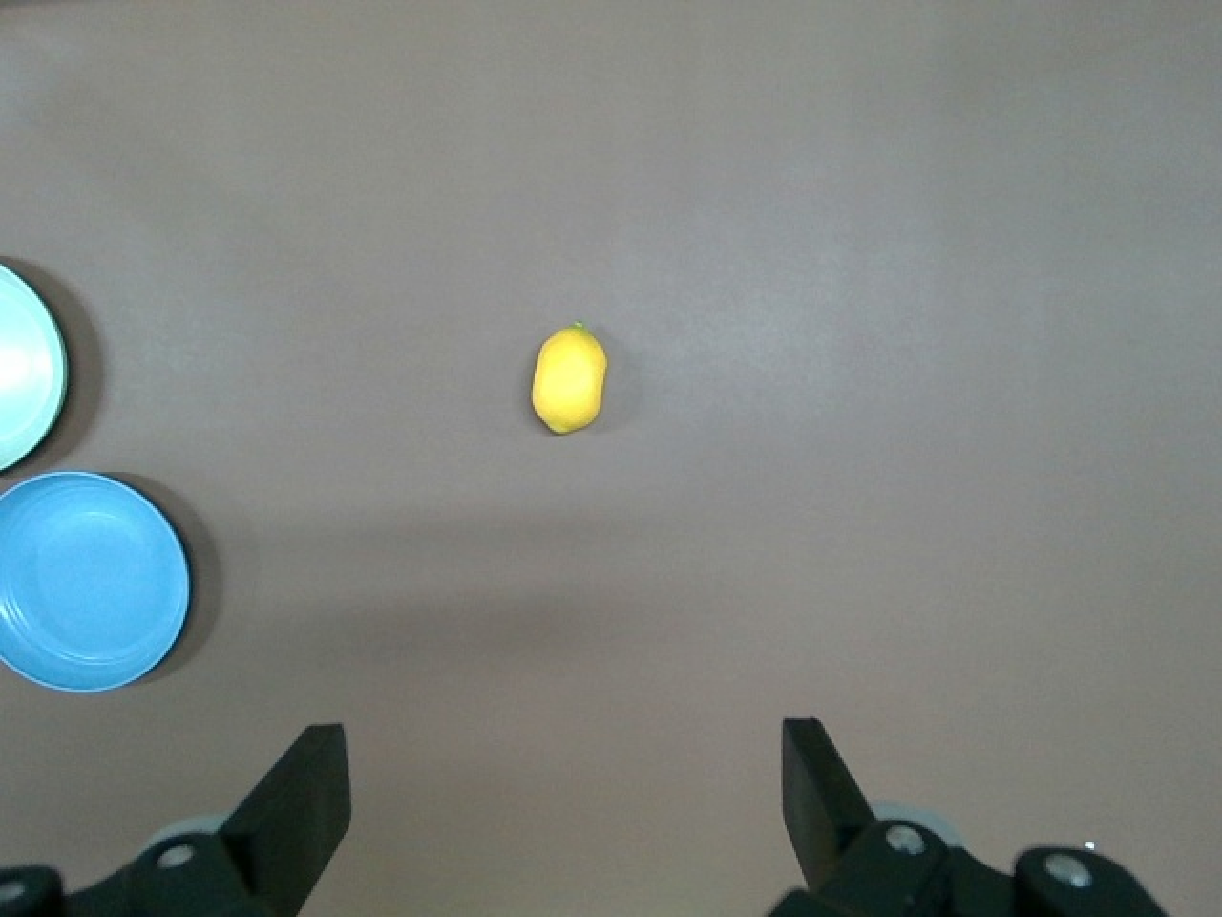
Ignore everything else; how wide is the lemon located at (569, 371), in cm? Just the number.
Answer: 5.5
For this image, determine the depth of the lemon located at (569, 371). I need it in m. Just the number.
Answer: 0.581
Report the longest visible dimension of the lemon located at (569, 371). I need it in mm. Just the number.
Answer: 89
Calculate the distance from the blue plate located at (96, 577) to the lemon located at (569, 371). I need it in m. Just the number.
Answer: 0.472
